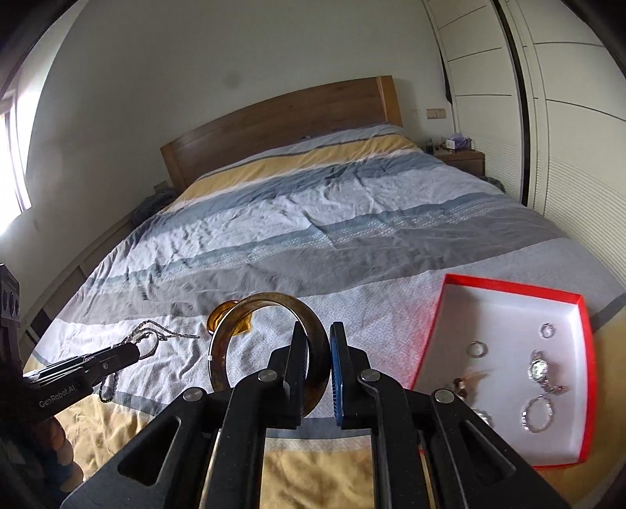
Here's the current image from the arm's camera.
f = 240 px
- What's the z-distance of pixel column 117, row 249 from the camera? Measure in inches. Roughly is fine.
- That's 35 inches.
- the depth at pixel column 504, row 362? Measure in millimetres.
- Roughly 186 millimetres.
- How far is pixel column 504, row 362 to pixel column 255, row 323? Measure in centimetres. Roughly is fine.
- 33 centimetres
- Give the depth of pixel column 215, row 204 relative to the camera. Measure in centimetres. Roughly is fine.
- 103 centimetres or so.
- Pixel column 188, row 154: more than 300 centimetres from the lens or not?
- No.
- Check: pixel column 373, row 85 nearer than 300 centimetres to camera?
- Yes.
